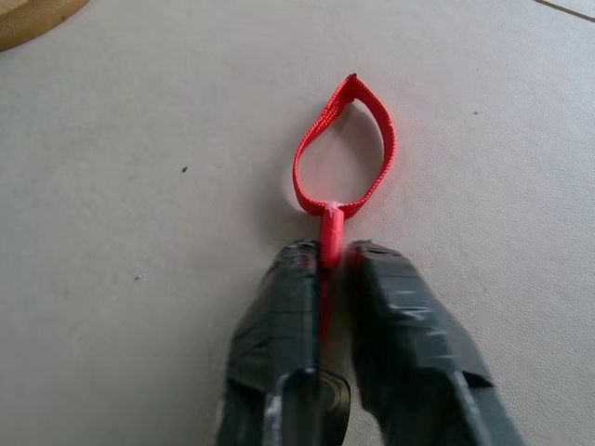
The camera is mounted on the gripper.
<question>Tell me the distance from the camera to the red keychain at (345, 152).
[a] 9.8 in [b] 4.6 in</question>
<answer>b</answer>
<question>Could you estimate how far the spot at (435, 63) is from the camera?
[a] 1.7 in [b] 5.2 in [c] 3.0 in</question>
<answer>b</answer>
<question>Which of the spot at (265, 232) and the spot at (286, 314) is at the greater distance from the camera?
[a] the spot at (286, 314) [b] the spot at (265, 232)</question>
<answer>b</answer>
<question>Which of the spot at (487, 86) and the spot at (183, 335) is at the front, depth-wise?
[a] the spot at (183, 335) [b] the spot at (487, 86)</question>
<answer>a</answer>
<question>Find the depth of the spot at (191, 231).
[a] 6.5 in [b] 4.3 in</question>
<answer>b</answer>
